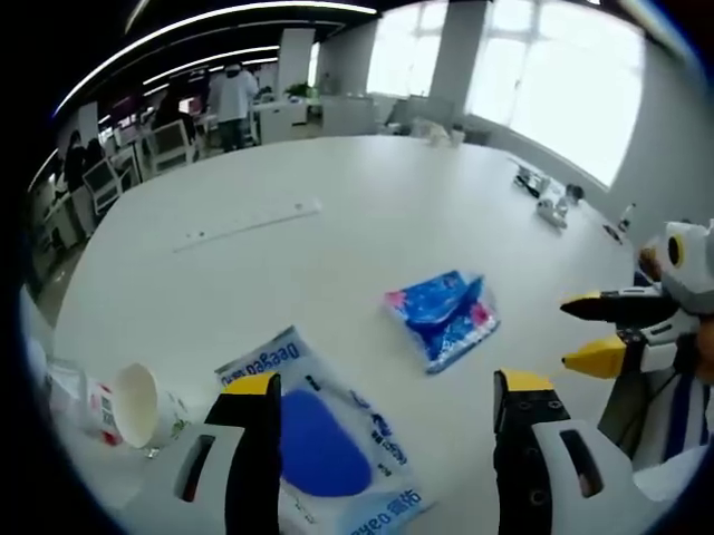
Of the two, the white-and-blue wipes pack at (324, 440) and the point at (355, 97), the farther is the point at (355, 97).
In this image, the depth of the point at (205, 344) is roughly 21 cm.
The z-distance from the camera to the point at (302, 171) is 56 cm.
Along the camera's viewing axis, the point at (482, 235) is 45 cm out.
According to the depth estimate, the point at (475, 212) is 52 cm from the camera.
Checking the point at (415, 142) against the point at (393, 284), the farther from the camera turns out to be the point at (415, 142).
